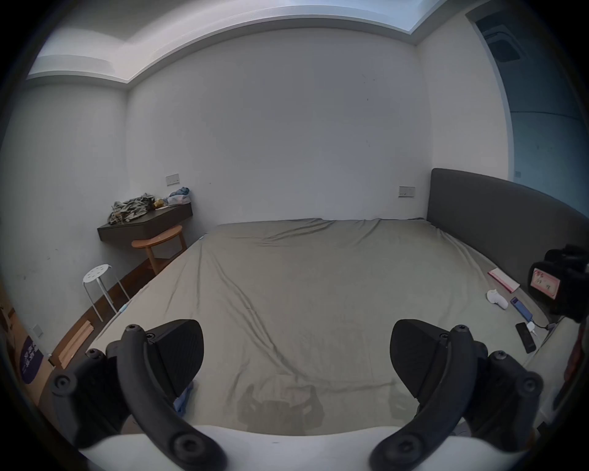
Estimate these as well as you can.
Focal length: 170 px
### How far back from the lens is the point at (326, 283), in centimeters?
69.9

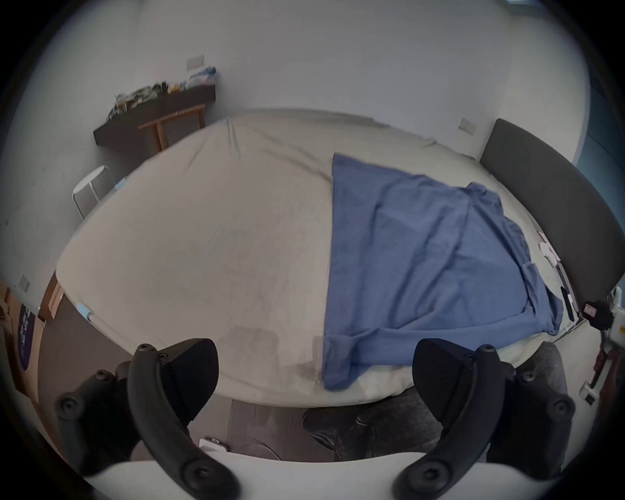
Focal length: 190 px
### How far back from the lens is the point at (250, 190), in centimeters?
33.5

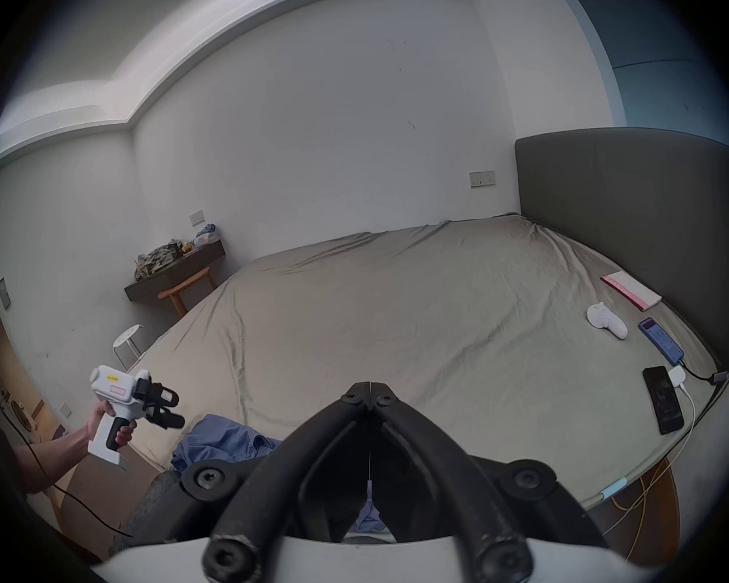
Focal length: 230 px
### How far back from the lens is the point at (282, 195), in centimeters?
144.1

